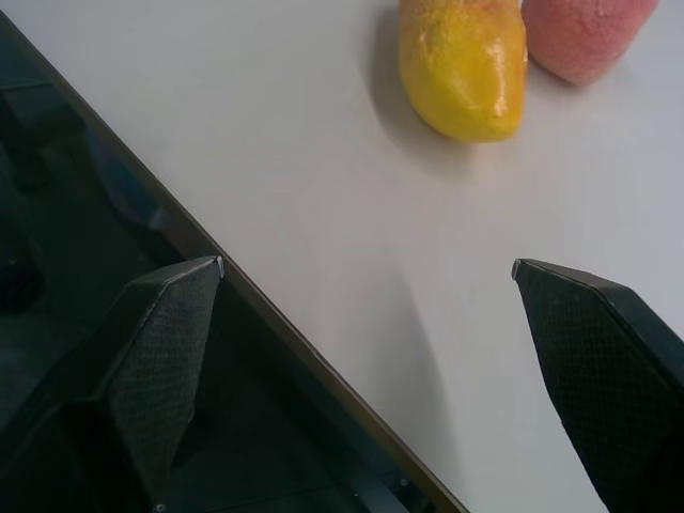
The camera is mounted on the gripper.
(1) Say whether pixel <428, 109> sits closer to the lens than the peach at <585, 34> does. Format: JSON
Solution: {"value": true}
